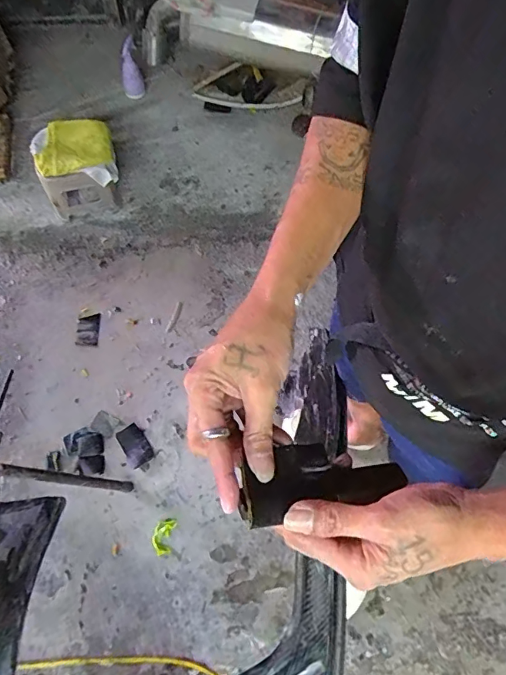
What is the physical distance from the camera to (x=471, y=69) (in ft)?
0.781

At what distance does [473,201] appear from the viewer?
27.1cm

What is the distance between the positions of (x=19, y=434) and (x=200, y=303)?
66.5cm

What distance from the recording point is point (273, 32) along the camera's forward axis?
1547mm

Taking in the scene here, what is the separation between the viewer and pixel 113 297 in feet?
5.026

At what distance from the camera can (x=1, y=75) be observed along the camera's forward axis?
1.782 meters

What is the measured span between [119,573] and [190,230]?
1072mm

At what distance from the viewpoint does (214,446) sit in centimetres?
32.4

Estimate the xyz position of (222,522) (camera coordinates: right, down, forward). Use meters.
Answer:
(-0.082, 0.502, 1.270)

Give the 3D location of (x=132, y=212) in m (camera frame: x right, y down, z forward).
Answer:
(-0.430, -0.446, 1.631)

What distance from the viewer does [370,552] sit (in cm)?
31.3

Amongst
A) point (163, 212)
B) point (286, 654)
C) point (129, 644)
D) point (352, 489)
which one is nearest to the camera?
point (352, 489)

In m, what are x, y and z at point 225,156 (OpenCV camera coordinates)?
(-0.102, -0.666, 1.674)

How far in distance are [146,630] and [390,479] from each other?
1.100m

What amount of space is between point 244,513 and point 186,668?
1.087 m

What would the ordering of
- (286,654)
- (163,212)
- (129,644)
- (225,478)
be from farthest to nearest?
(163,212) → (129,644) → (286,654) → (225,478)

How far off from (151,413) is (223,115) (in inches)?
44.53

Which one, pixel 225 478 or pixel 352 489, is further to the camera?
pixel 352 489

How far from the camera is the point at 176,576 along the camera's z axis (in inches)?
48.54

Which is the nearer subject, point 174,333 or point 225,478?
point 225,478

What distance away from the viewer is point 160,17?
160.7 cm

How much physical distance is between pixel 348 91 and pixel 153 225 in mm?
1332

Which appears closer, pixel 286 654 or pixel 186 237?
pixel 286 654
